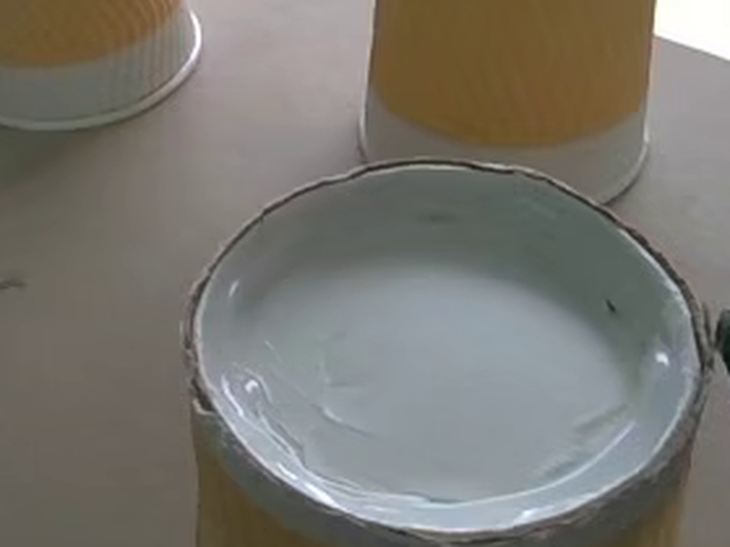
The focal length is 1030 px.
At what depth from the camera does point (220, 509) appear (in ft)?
0.366

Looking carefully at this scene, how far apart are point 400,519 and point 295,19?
0.231 meters

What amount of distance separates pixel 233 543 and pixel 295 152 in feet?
0.524

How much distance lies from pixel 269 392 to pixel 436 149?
0.142 m

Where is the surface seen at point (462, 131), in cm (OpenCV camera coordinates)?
(2.2, -3.2, 23.6)

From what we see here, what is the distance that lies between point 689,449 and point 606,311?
0.017 metres

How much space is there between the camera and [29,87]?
267 millimetres

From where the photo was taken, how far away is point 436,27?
0.749 ft

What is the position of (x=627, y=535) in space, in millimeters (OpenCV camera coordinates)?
(26, 26, 105)

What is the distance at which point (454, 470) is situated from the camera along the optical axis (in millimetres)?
102

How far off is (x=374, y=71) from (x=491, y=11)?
1.49 inches

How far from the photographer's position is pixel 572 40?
22.7 centimetres

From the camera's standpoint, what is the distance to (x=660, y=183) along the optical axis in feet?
0.814

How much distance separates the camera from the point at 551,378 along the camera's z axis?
4.32 inches

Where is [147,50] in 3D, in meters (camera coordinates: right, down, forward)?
(-0.059, -0.061, 0.274)

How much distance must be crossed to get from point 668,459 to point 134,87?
0.677 feet

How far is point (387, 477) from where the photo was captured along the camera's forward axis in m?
0.101

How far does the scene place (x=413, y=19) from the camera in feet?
0.761
